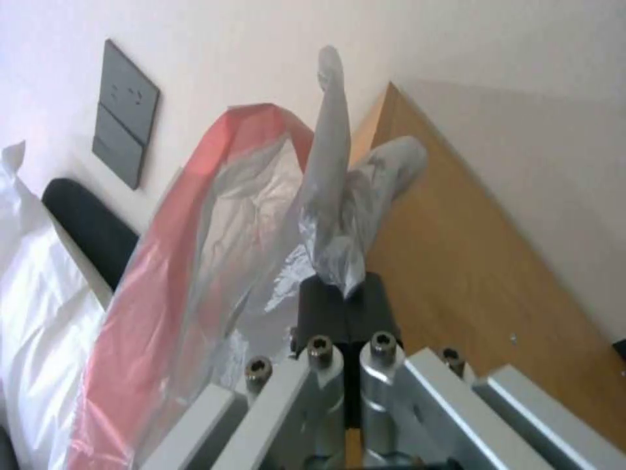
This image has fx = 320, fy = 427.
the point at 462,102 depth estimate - 339 millimeters
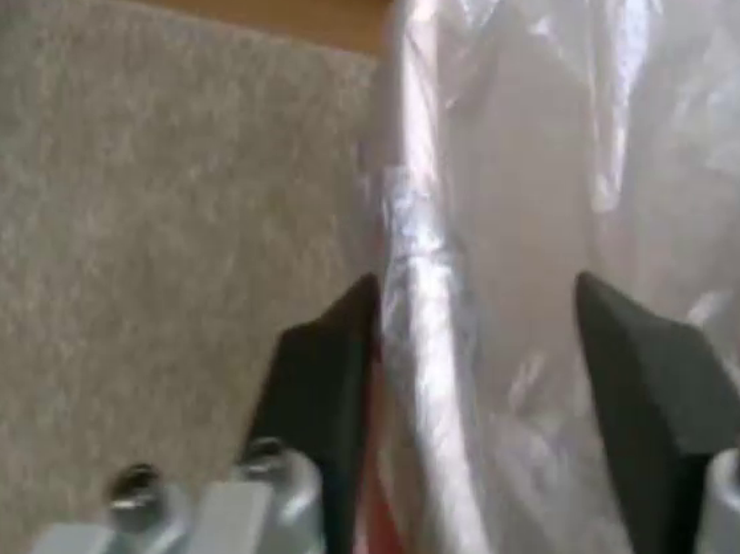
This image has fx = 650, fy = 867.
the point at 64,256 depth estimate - 394 millimeters
